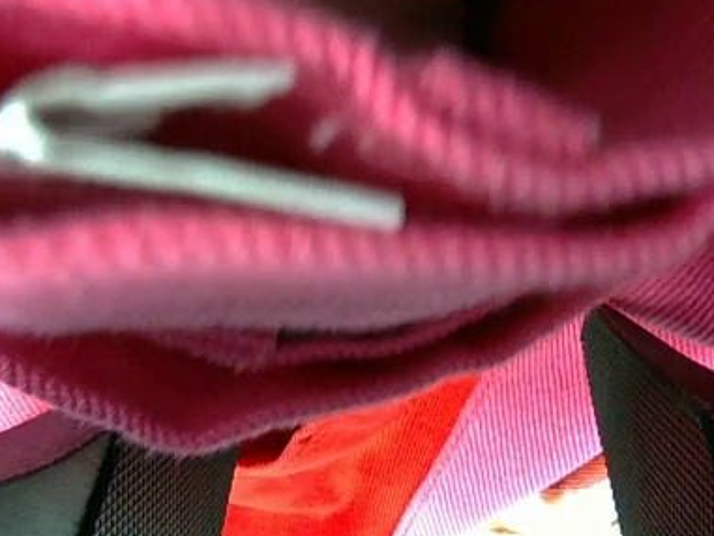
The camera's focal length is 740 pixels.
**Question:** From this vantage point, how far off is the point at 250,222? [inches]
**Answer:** I'd say 2.8 inches.

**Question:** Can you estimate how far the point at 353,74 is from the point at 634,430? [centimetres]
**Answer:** About 7.7 centimetres, straight-line.

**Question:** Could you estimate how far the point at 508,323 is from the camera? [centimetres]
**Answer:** Maybe 9.5 centimetres.

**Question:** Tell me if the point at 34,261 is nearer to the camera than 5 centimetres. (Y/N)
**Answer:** N

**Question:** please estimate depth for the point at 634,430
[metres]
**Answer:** It's 0.114 metres away.

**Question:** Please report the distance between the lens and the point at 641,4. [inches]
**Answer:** Depth: 3.4 inches.

